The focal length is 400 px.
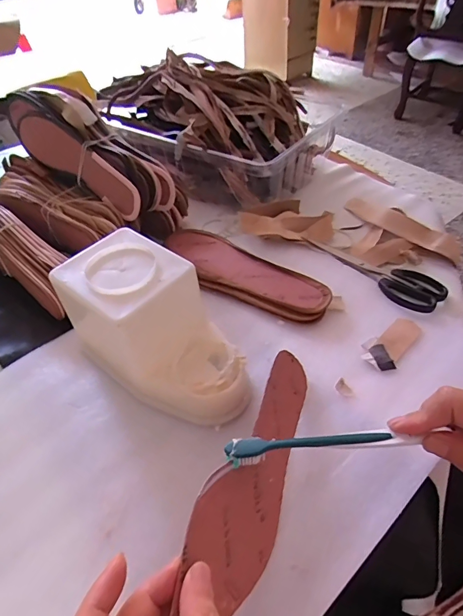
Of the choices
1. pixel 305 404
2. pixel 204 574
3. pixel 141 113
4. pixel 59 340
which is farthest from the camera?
pixel 141 113

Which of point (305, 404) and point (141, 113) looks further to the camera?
point (141, 113)

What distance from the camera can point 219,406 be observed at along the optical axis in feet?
1.182

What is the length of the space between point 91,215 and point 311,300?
0.309m

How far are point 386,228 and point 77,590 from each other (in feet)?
1.758

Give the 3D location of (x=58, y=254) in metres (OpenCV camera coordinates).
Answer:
(-0.217, -0.067, 0.500)

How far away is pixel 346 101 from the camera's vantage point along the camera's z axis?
2.489m

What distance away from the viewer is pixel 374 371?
0.405m

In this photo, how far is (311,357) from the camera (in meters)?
0.420

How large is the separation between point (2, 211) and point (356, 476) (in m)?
0.536

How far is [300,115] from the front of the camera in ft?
2.209

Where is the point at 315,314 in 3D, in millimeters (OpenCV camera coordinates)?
(94, 8, 447)

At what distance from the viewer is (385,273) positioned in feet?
1.674

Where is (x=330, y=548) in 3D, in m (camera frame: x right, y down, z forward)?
(0.076, 0.183, 0.302)

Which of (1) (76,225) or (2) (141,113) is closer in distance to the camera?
(1) (76,225)

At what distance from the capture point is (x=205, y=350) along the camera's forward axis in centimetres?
39.5

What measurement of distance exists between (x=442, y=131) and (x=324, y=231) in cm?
237.5

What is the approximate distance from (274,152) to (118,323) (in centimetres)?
39.5

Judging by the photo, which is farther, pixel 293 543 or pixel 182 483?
pixel 182 483

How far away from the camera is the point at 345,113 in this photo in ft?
7.302

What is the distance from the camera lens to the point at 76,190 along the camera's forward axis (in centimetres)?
57.2

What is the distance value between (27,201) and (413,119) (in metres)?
2.384

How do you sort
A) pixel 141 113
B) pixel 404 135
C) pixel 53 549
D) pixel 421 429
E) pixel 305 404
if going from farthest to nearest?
pixel 404 135
pixel 141 113
pixel 305 404
pixel 53 549
pixel 421 429
